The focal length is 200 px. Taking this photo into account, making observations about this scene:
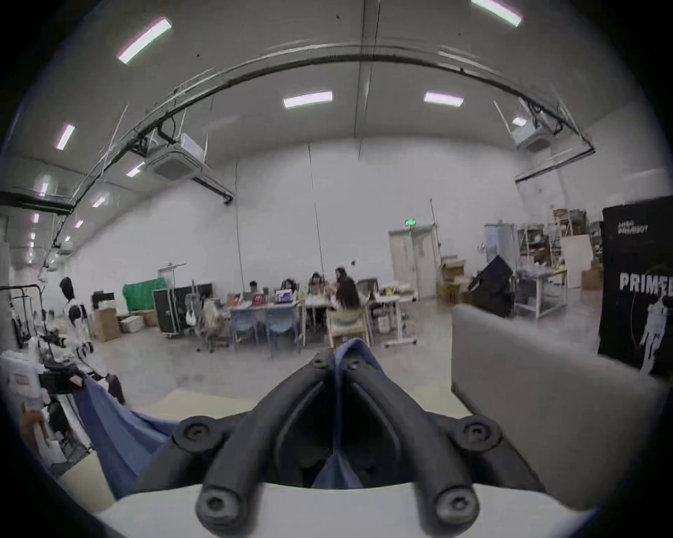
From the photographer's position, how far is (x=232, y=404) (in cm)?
100.5

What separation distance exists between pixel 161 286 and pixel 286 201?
592.0 centimetres

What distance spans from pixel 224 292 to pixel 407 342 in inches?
222.82

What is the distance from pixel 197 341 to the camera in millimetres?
3783

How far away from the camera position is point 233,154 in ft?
17.961

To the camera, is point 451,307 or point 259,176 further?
point 259,176

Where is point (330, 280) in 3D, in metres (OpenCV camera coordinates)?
(-0.174, 0.328, 5.774)

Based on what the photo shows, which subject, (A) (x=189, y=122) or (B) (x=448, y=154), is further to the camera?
(B) (x=448, y=154)

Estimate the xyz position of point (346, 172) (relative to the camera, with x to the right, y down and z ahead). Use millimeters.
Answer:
(314, -3014, 5742)

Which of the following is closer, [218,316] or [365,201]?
[218,316]

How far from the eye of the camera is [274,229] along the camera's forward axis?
5805 millimetres

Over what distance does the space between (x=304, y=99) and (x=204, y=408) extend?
581.2cm

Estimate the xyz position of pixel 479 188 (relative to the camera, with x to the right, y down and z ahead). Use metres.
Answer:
(5.164, -2.909, 5.635)

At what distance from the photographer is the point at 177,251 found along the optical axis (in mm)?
5900

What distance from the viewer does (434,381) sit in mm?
1712

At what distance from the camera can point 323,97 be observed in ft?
12.164

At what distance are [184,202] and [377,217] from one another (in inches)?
277.29

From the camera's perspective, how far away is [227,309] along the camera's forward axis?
3.822 m

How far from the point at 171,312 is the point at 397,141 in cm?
842.2

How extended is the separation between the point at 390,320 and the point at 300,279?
3060mm

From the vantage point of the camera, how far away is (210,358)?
113.20 inches
